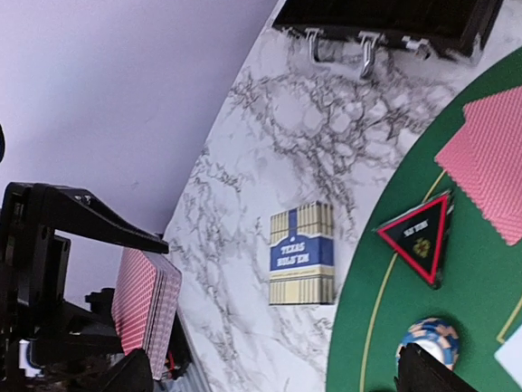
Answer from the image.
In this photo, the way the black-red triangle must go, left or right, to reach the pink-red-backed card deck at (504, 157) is right.
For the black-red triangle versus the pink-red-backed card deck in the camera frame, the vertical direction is down.
